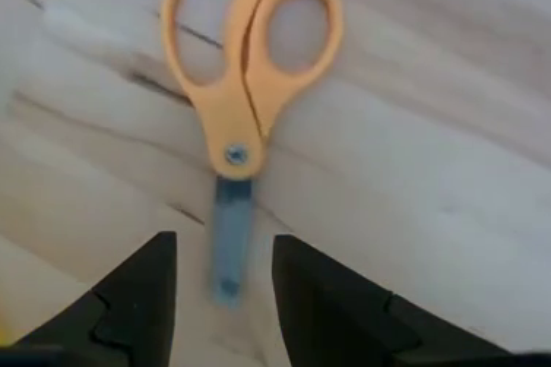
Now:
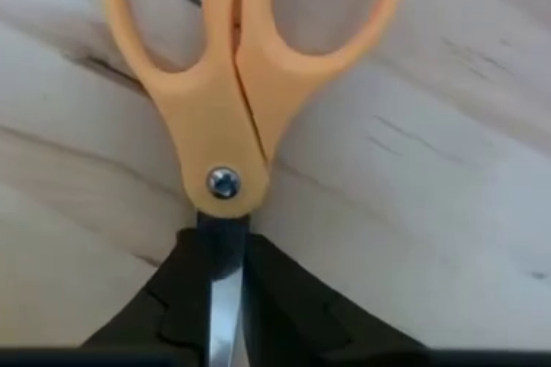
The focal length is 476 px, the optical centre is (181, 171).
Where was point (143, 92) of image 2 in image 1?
[178, 98]
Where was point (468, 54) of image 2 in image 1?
[390, 66]
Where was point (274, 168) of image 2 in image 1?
[268, 146]
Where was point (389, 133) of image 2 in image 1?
[342, 120]
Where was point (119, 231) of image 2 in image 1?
[163, 193]
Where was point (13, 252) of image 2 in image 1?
[92, 209]
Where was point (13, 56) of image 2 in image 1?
[95, 78]
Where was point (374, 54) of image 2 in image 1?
[328, 68]
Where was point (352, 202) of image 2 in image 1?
[321, 169]
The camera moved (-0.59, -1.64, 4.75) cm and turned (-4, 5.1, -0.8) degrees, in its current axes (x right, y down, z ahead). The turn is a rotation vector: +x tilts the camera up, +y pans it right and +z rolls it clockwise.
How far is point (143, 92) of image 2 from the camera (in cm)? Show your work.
Same point in image 1: (178, 98)
Lens distortion: small
With the camera's turn undone = (178, 98) rotated by (4, -5.1, 0.8) degrees = (136, 63)
Parallax in y = 63 - 92 = -29 px
Pixels from centre = 63 - 171 = -108 px
Depth = (focal length * move down - pixels from centre * move ahead) / parallax = (476 * (-1.64) - (-108) * 4.75) / (-29) = (-780.64 - (-513)) / (-29) = -267.64 / (-29) = 9.2 cm
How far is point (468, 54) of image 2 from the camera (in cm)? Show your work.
Same point in image 1: (390, 66)
Lens distortion: small
With the camera's turn undone = (390, 66) rotated by (4, -5.1, 0.8) degrees = (346, 37)
Parallax in x = 346 - 468 = -122 px
Pixels from centre = 346 - 181 = 165 px
Depth = (focal length * move right - pixels from centre * move ahead) / parallax = (476 * (-0.59) - 165 * 4.75) / (-122) = (-280.84 - 783.75) / (-122) = -1064.59 / (-122) = 8.7 cm
